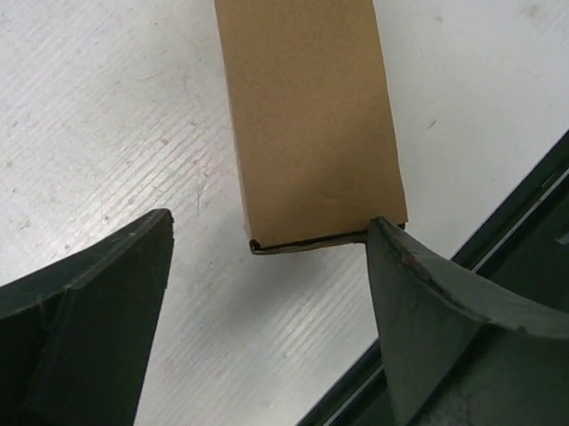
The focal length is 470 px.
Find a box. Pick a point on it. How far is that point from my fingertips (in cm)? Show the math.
Where the fingertips would meet: pixel (267, 224), depth ≈ 14.9 cm
Box: pixel (318, 165), depth ≈ 15.5 cm
Forward = object depth − fingertip depth = 15.5 − 14.9 = 0.6 cm
Right of the fingertips ≈ 1.7 cm
Down from the fingertips ≈ -1.9 cm
Distance = √(forward² + right² + down²) = √(0.6² + 1.7² + (-1.9)²) = 2.6 cm
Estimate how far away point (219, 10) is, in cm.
16.0
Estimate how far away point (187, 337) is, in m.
0.232
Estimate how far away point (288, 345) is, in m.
0.235
